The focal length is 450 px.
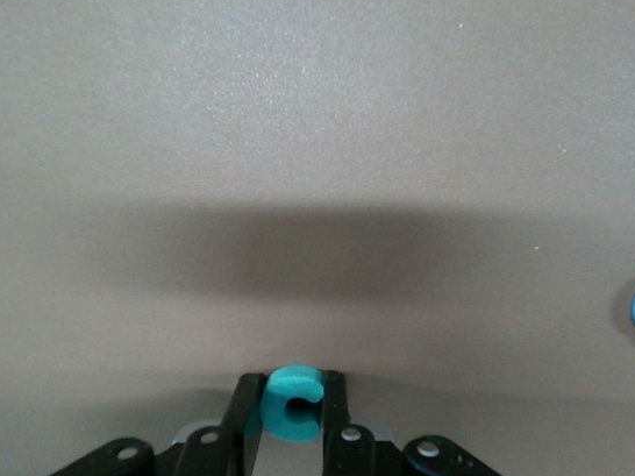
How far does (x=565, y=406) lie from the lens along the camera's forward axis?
0.163 m

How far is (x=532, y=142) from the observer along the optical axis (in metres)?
0.147

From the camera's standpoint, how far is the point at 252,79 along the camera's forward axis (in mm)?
142

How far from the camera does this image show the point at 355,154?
0.481 ft

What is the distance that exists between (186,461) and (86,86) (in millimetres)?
115

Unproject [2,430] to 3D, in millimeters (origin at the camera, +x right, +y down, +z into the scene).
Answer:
(-112, 69, 161)

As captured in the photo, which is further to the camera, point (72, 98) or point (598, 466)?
point (598, 466)

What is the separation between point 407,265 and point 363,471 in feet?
0.237

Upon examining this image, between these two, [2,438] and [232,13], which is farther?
[2,438]

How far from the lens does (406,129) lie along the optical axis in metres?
0.145

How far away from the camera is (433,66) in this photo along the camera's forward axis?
14.2 centimetres

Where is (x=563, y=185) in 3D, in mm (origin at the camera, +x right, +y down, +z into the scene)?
(82, -18, 149)

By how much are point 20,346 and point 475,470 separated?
0.491 feet

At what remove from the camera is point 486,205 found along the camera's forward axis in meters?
0.150

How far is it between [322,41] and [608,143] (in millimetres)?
100

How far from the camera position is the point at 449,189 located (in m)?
0.149

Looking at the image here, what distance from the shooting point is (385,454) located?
0.386 ft

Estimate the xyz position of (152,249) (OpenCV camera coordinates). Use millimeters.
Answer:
(-55, 4, 151)

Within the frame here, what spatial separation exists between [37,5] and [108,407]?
0.135 m

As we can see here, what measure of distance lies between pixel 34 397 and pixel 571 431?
0.637 feet
